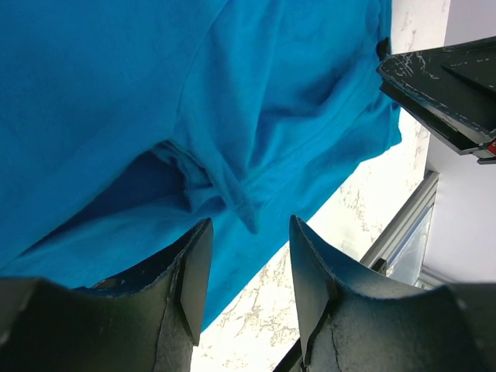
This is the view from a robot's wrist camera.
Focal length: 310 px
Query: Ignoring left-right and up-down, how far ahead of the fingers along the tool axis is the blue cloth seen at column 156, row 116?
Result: Estimated 0.8 in.
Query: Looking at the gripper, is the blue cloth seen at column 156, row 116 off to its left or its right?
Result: From what I can see, left.
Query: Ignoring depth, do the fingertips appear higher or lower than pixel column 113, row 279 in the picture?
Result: In the picture, the fingertips appear higher than pixel column 113, row 279.
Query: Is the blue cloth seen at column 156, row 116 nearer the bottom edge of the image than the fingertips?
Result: No.
